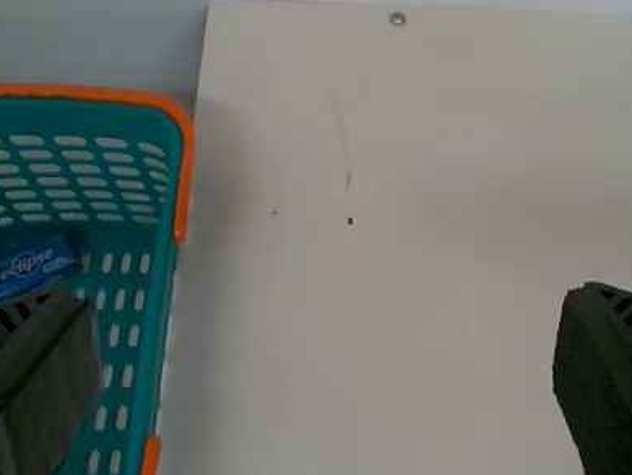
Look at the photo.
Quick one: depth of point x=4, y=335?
It's 3.9 inches away.

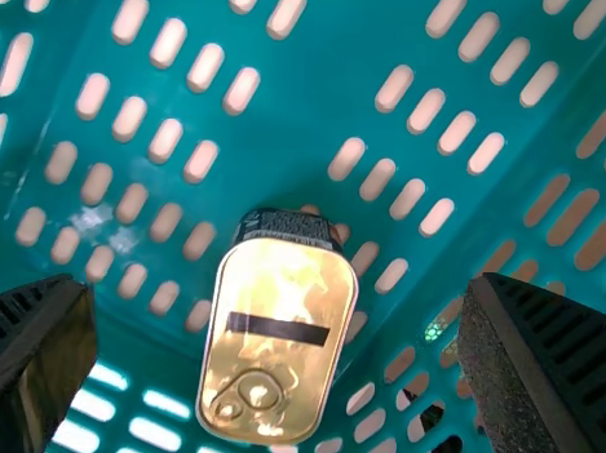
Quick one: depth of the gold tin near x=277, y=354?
It's 8.4 inches away.

